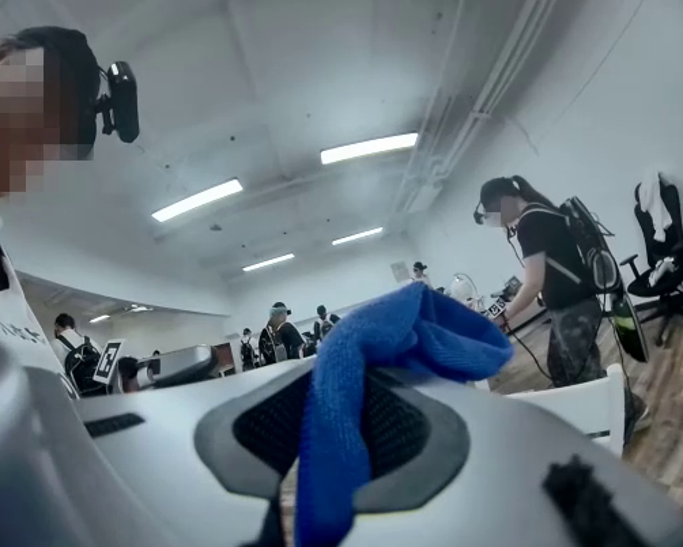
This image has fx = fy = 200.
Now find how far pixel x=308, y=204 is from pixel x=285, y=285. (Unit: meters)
2.614

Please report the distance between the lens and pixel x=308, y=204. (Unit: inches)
153.2

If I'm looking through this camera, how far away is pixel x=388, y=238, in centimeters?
591.8

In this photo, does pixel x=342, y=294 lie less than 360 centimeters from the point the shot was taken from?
no

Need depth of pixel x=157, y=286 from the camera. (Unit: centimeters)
299.0

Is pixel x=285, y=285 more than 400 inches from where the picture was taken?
no

